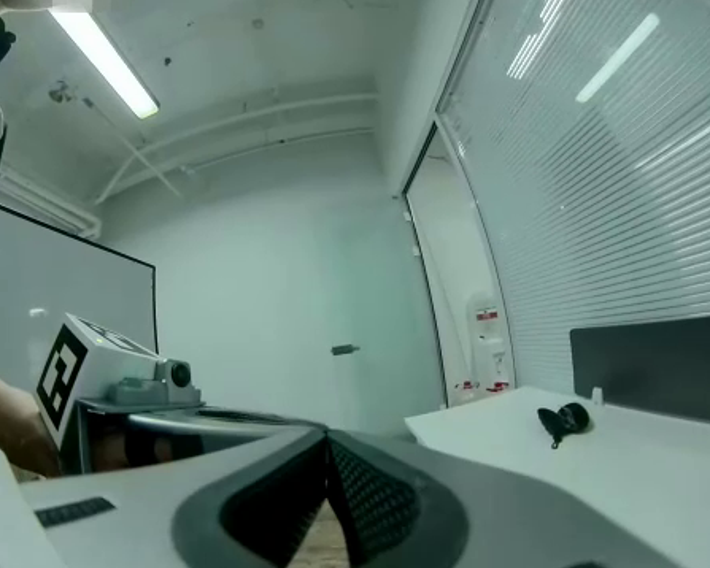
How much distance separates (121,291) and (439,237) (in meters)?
2.54

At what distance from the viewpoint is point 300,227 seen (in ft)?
6.91

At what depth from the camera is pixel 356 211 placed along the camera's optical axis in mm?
2170

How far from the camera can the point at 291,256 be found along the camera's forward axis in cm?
202.8

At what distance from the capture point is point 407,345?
1.87m

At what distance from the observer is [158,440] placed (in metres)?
0.07

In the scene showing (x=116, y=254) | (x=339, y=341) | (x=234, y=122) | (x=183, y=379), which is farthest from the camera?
(x=234, y=122)

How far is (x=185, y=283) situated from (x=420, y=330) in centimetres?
216.3

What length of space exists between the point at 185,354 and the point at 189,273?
2.515 feet

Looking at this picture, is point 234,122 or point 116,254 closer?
point 116,254

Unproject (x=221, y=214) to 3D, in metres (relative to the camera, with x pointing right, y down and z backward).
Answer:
(-1.292, -0.714, -2.132)

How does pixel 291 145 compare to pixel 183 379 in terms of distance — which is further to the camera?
pixel 291 145

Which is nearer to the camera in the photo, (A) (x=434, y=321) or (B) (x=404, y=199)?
(A) (x=434, y=321)

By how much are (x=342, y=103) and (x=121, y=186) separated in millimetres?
2726

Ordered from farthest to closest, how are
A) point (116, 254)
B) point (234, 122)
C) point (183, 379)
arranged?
1. point (234, 122)
2. point (116, 254)
3. point (183, 379)

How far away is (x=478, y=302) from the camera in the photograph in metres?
2.13

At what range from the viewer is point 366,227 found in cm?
212.6

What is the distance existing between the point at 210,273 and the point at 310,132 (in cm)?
180.4

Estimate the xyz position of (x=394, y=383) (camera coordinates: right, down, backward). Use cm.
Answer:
(32.6, 77.5, -178.3)

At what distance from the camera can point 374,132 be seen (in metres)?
2.49

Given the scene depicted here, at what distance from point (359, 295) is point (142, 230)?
249.0 centimetres

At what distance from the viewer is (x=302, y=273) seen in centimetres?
198.7

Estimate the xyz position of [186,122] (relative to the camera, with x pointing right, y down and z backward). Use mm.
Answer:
(-1665, -1741, -1926)
